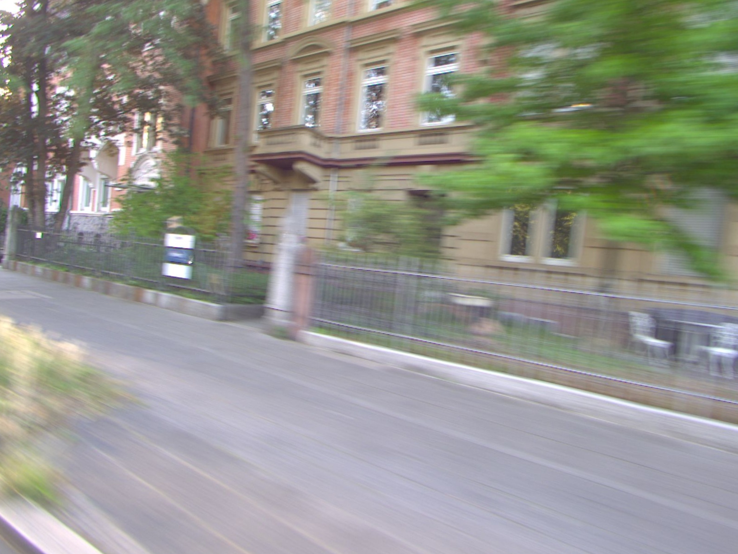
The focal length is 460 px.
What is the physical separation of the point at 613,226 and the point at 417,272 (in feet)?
8.00

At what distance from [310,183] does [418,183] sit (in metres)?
8.56

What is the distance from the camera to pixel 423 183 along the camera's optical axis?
22.8 ft

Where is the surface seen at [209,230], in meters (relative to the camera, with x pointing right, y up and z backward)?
(-4.26, 1.19, -12.37)

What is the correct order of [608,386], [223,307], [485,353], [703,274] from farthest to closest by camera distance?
[223,307] > [703,274] > [485,353] > [608,386]

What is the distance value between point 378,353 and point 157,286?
20.1ft

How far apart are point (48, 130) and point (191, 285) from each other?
717 centimetres

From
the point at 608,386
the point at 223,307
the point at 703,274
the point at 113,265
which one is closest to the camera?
the point at 608,386

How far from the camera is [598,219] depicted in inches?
215

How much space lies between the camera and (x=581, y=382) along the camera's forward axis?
522cm

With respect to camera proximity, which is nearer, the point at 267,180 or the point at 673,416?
the point at 673,416

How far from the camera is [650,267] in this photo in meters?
9.47

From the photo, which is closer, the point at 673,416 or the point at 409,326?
the point at 673,416

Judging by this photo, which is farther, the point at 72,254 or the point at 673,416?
the point at 72,254

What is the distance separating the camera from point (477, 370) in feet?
17.6

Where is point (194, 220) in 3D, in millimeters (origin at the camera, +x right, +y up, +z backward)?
(-4690, 1465, -12431)

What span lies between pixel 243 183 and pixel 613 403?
9.64 metres

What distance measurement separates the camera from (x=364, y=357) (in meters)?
6.33

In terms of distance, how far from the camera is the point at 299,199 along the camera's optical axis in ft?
51.5

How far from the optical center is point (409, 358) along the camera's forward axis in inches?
232

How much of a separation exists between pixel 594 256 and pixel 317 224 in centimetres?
832

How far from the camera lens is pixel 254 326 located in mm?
8181

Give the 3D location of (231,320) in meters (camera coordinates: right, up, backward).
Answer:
(-2.60, -0.80, -8.68)
